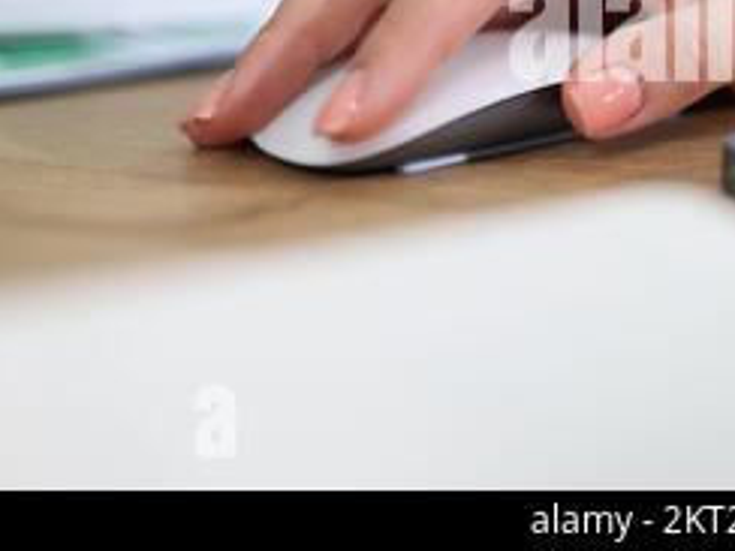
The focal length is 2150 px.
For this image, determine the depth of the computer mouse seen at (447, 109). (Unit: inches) 20 inches
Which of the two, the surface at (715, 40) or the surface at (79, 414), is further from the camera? The surface at (715, 40)
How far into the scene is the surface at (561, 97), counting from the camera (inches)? 21 inches
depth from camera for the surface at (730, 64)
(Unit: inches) 22 inches
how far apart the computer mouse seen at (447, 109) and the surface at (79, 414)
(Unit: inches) 6 inches
